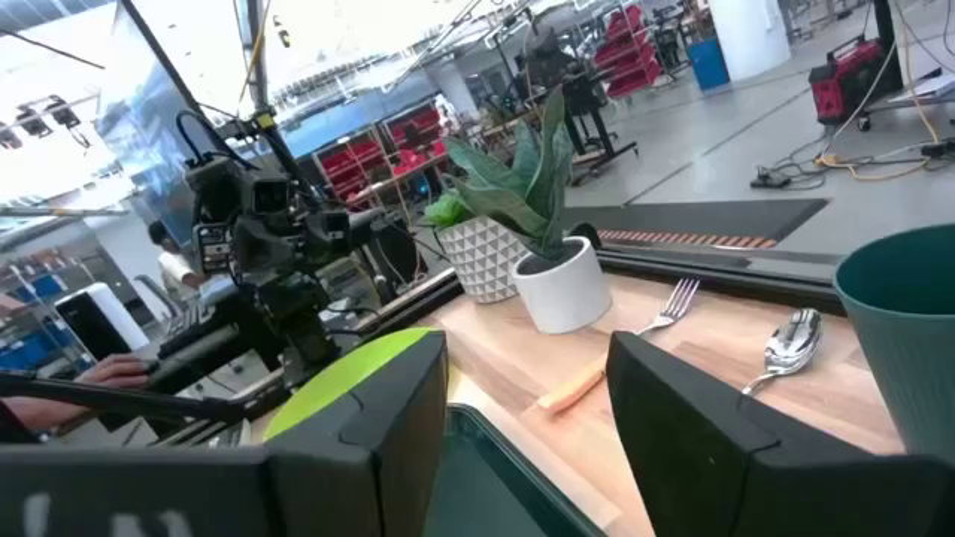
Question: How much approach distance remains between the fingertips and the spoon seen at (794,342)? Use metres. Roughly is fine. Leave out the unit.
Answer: 0.21

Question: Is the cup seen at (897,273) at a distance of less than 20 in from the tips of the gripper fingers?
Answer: yes

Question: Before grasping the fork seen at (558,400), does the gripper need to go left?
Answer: no

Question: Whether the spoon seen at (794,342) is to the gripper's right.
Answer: yes

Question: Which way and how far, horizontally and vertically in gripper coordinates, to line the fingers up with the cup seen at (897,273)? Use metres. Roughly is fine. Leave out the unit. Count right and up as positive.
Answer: (0.20, -0.03)

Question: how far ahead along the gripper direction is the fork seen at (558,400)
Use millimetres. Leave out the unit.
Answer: 251

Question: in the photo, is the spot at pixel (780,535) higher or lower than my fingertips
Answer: lower

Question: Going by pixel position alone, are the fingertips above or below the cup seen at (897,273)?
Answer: below

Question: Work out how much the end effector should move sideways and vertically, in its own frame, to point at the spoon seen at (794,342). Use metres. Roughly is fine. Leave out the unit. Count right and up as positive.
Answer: (0.21, -0.11)

